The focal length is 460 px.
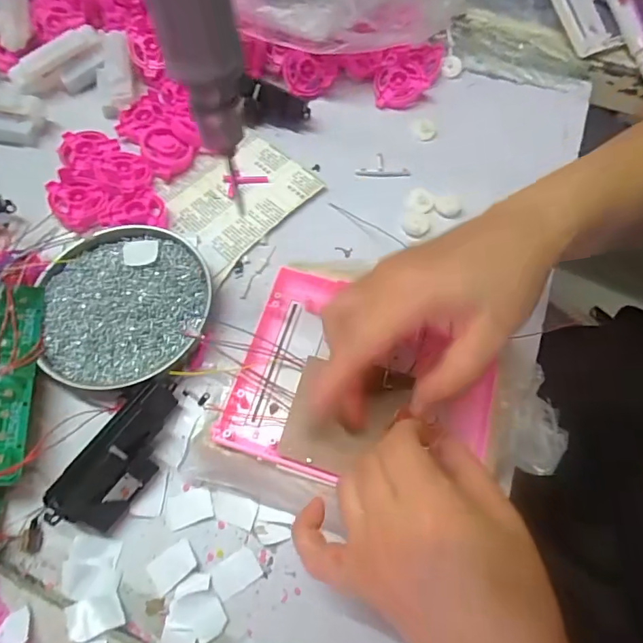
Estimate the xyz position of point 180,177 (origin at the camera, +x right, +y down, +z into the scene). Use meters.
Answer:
(-0.131, -0.134, 0.417)

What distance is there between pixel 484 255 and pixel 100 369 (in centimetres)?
27.2

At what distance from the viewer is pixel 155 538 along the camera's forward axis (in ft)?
0.984

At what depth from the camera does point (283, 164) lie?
0.427 metres

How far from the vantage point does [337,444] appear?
29.1 centimetres

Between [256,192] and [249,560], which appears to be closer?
[249,560]

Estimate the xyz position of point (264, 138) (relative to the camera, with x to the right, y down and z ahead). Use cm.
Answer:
(-5.6, -18.1, 44.7)

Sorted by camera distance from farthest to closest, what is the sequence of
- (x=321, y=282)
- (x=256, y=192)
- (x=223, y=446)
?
(x=256, y=192) > (x=321, y=282) > (x=223, y=446)

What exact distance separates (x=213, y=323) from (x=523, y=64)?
0.426 m

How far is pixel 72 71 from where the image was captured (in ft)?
1.476

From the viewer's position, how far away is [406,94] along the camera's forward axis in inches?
18.32

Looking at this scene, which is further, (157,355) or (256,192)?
(256,192)

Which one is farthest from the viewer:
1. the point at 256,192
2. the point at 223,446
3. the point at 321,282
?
the point at 256,192

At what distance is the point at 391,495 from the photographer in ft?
0.710

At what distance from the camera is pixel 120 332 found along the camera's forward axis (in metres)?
0.348

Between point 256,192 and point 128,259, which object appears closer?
point 128,259

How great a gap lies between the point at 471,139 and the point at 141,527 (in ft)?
1.440

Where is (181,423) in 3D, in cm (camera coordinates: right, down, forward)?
(-10.2, 7.3, 33.3)

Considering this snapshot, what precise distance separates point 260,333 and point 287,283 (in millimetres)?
41

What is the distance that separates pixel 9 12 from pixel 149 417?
17.66 inches

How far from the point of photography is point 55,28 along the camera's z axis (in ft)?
1.517

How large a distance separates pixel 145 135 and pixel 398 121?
0.249 m

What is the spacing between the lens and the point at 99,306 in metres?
0.349
